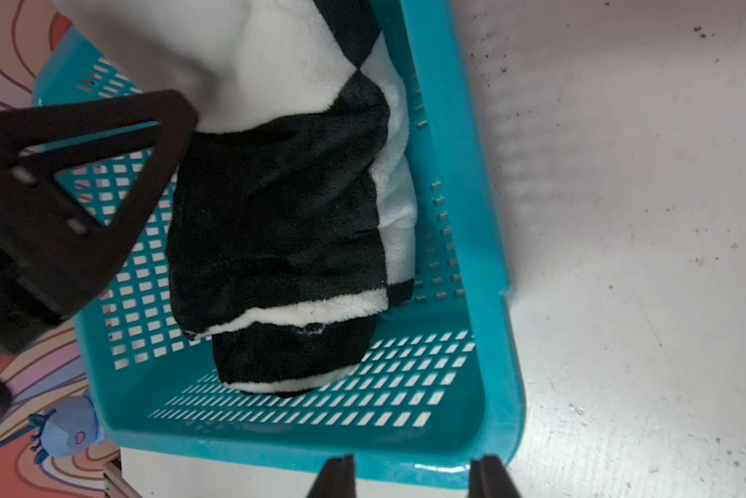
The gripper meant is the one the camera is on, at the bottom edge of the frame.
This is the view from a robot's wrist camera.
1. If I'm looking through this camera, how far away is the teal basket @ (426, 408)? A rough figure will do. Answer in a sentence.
In this image, the depth of the teal basket is roughly 0.19 m.
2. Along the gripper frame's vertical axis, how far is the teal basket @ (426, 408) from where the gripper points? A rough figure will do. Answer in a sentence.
For the arm to point straight at the teal basket @ (426, 408), its up/down shift in the gripper frame is 0.06 m down.
